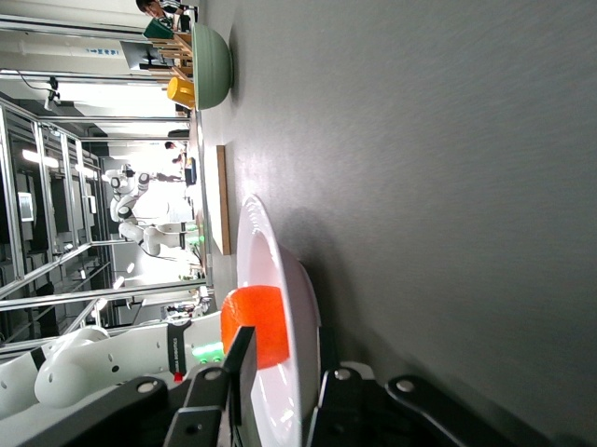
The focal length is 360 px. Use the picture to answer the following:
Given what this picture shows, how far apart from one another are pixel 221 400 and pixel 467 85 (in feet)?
0.397

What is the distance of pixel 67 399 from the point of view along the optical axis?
2.248ft

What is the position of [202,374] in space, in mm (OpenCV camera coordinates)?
(-32, 49, 117)

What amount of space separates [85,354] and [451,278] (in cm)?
83.2

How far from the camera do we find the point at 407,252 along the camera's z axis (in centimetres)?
14.8

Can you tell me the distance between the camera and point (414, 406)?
9.9cm

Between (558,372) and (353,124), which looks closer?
(558,372)

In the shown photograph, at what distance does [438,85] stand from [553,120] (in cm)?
4.5

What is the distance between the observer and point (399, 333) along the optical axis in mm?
158

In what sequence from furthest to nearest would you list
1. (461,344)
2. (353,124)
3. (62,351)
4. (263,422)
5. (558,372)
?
(62,351), (263,422), (353,124), (461,344), (558,372)

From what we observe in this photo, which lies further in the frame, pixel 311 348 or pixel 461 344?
pixel 311 348

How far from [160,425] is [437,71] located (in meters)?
0.143

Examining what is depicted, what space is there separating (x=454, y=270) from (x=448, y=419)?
47 mm

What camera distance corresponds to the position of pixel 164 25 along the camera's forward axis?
1127 millimetres

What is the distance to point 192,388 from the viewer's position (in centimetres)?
11.2

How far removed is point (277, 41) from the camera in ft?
1.012

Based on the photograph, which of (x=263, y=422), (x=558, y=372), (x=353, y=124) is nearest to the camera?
(x=558, y=372)

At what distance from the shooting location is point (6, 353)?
128.0 centimetres

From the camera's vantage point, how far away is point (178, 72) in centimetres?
116.7

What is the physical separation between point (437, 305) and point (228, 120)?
0.591 meters

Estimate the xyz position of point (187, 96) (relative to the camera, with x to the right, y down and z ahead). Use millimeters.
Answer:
(-317, -359, 1004)

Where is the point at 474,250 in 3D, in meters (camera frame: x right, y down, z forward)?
(0.054, 0.008, 0.112)

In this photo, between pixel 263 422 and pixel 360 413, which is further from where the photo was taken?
pixel 263 422
